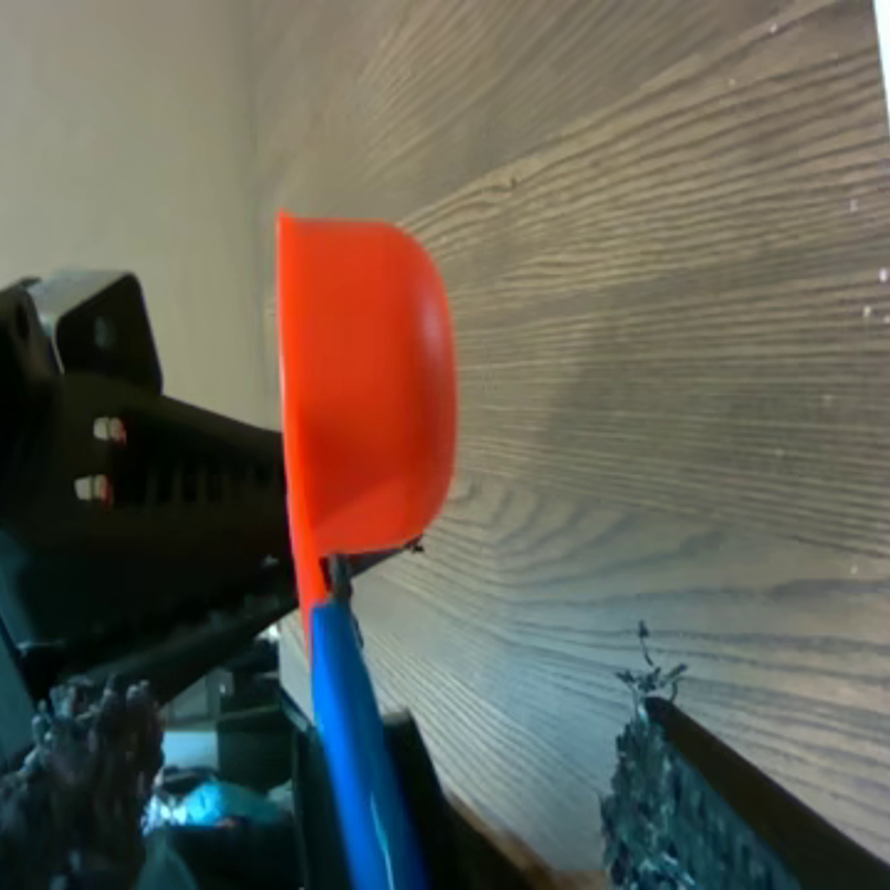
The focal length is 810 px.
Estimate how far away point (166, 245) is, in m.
0.817
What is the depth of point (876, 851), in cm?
23.2
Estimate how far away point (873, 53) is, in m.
0.217
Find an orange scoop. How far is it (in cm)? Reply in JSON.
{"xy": [362, 297], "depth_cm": 13.2}
